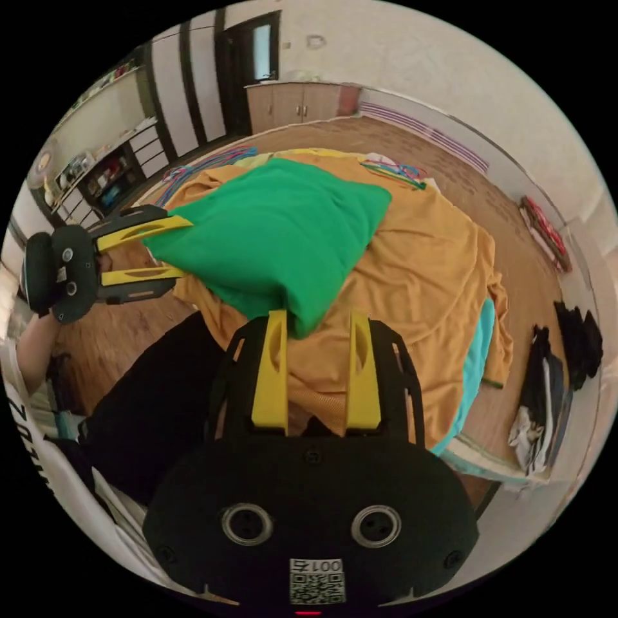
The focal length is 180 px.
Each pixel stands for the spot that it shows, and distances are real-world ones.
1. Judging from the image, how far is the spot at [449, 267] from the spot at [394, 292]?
It comes to 13.1 centimetres.
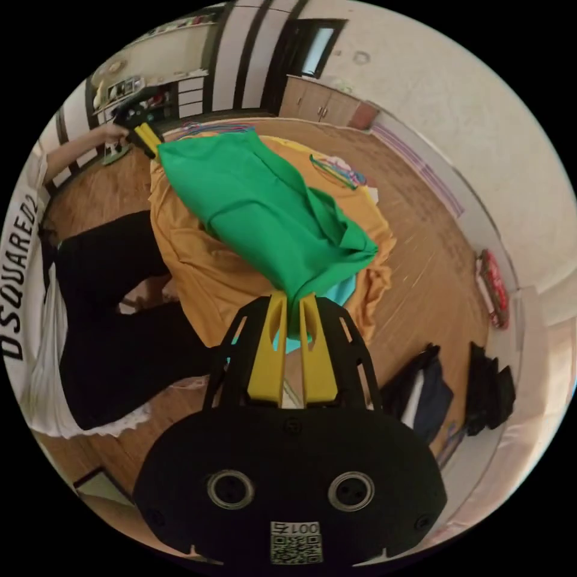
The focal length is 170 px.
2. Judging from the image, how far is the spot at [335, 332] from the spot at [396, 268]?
It comes to 54.5 centimetres.
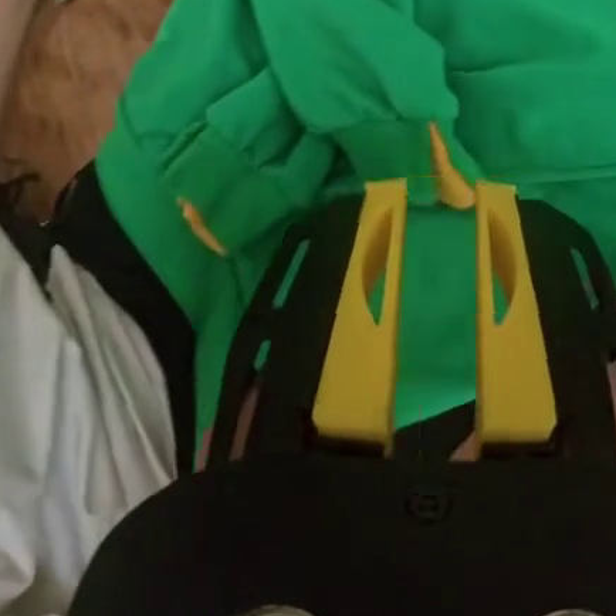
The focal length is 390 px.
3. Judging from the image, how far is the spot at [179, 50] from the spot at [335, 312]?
It comes to 30.4 centimetres.
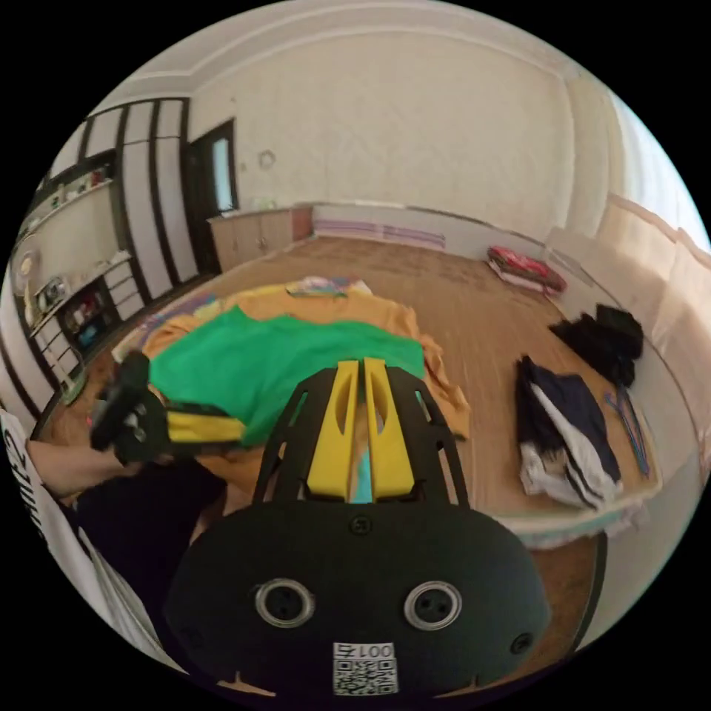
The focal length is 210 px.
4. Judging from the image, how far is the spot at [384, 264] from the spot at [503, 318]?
It comes to 72.5 centimetres.
